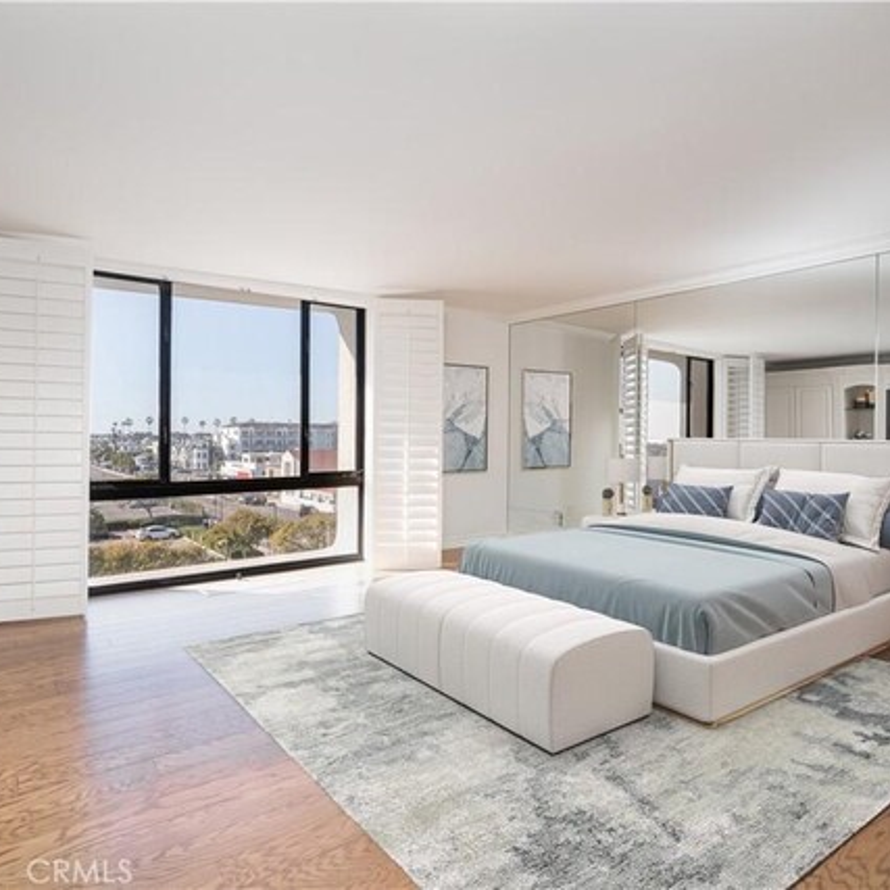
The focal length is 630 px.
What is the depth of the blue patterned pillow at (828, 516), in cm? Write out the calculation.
Opposite edges: (829, 493), (830, 541)
Actual span ≈ 28.9 cm
Span in the image = sqrt((830 - 829)^2 + (541 - 493)^2) = 48 px
Distance = focal length * actual span / span in the image = 630 * 28.9 / 48 = 379.3 cm
